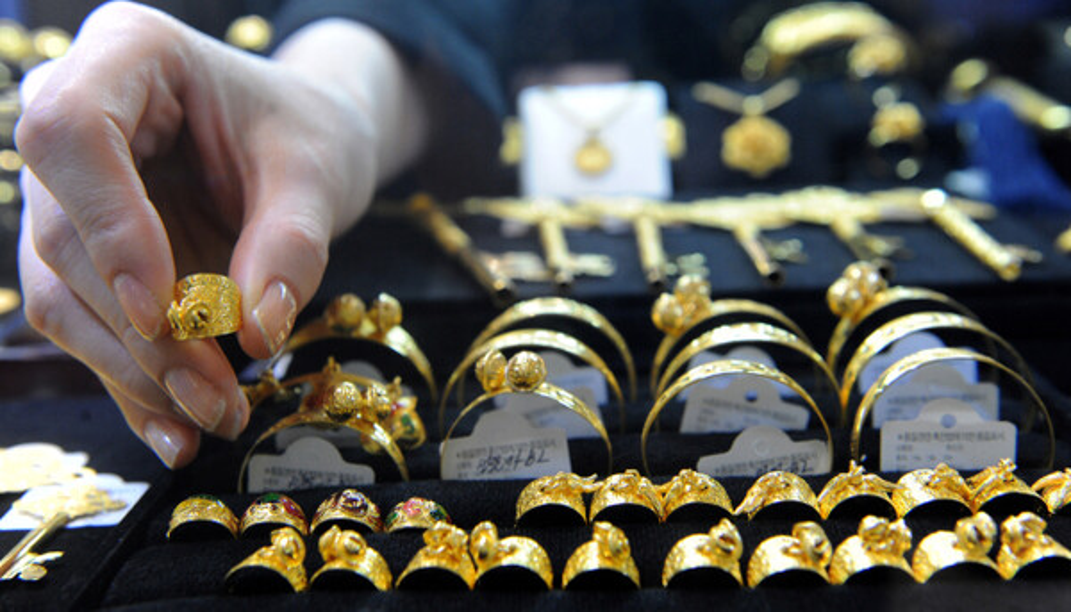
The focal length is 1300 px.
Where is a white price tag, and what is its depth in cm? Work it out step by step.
Position in the image: (946, 439)
Edge pixels: (882, 443), (1014, 436)
Apparent size = √((1014 - 882)² + (443 - 436)²) = 132 px
True size ≈ 4.0 cm
Distance = focal length · true size / apparent size = 1300 · 4.0 / 132 = 39.4 cm
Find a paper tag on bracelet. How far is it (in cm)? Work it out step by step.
Position in the image: (768, 455)
Edge pixels: (700, 459), (829, 452)
Apparent size = √((829 - 700)² + (459 - 452)²) = 129 px
True size ≈ 4.0 cm
Distance = focal length · true size / apparent size = 1300 · 4.0 / 129 = 40.3 cm
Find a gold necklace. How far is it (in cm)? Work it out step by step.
Position in the image: (752, 127)
Edge pixels: (711, 82), (775, 168)
Apparent size = √((775 - 711)² + (168 - 82)²) = 107 px
True size ≈ 5.9 cm
Distance = focal length · true size / apparent size = 1300 · 5.9 / 107 = 71.7 cm
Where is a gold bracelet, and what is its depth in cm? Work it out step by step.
Position in the image: (934, 359)
Edge pixels: (870, 389), (1039, 396)
Apparent size = √((1039 - 870)² + (396 - 389)²) = 169 px
True size ≈ 5.2 cm
Distance = focal length · true size / apparent size = 1300 · 5.2 / 169 = 40.0 cm
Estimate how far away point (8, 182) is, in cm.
62.1
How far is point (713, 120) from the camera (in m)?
0.72
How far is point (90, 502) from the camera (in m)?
0.40
